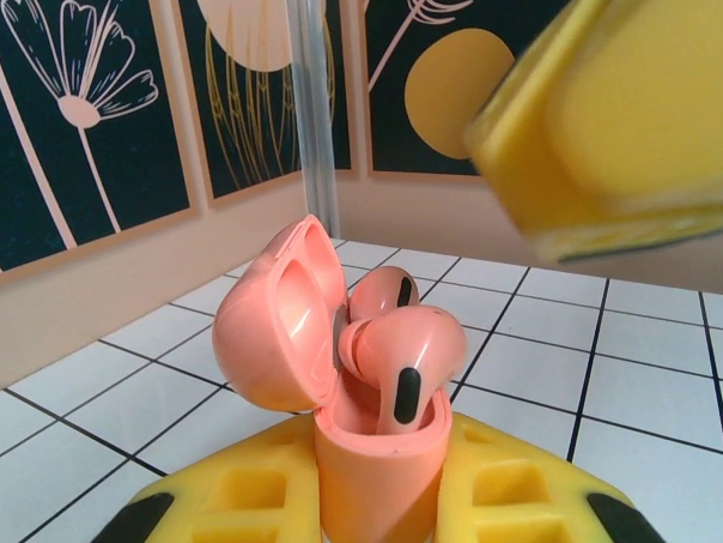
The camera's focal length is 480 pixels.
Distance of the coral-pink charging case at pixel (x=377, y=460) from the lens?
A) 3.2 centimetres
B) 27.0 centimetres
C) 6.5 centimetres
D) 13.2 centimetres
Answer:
C)
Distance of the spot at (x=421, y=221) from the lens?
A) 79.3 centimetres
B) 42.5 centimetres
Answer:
A)
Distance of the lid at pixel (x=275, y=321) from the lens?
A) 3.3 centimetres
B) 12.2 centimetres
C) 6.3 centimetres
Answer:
C)
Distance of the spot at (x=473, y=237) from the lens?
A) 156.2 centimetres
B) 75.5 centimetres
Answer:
B)
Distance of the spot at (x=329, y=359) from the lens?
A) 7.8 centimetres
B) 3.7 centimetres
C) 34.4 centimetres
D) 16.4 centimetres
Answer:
A)
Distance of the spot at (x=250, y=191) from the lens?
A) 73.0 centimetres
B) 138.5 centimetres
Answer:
A)
